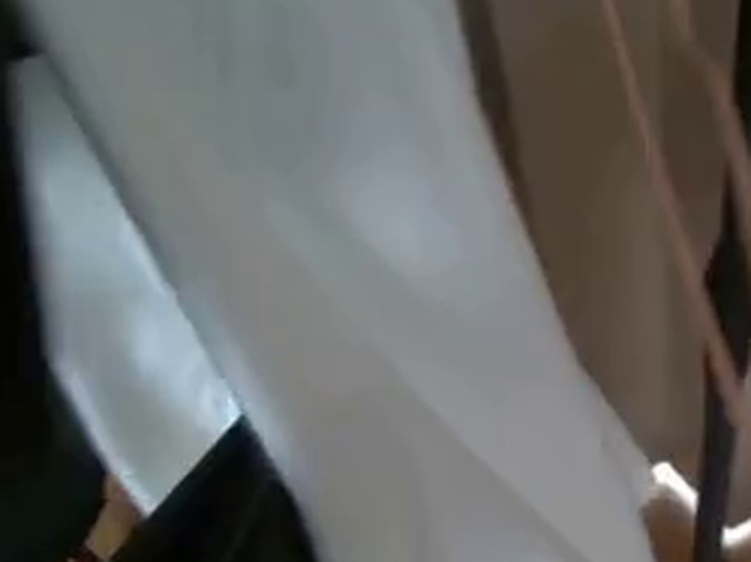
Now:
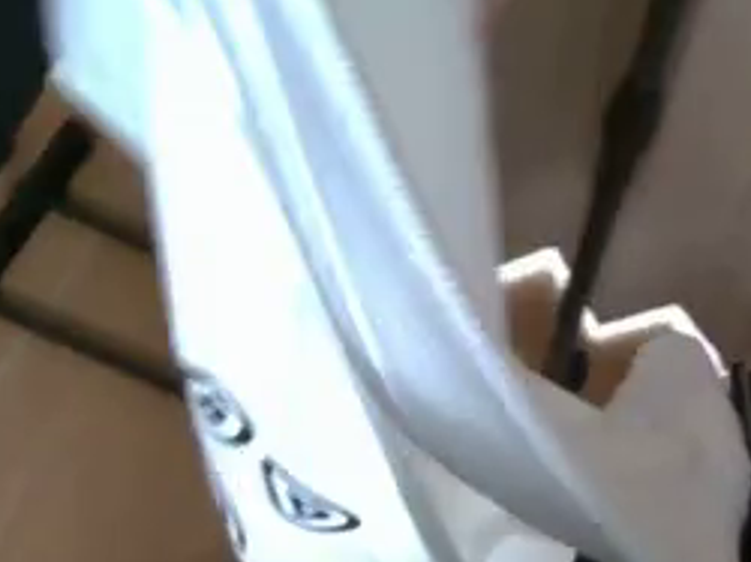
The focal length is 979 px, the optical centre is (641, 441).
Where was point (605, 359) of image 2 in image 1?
out of view
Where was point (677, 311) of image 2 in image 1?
out of view
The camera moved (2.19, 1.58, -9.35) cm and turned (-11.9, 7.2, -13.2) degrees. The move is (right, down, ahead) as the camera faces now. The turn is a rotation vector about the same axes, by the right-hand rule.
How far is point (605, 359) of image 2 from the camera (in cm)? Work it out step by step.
Match in image 1: out of view, so can't triangulate
Depth ≈ 142.7 cm
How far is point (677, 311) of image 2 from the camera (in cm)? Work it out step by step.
Match in image 1: out of view, so can't triangulate
Depth ≈ 144.2 cm
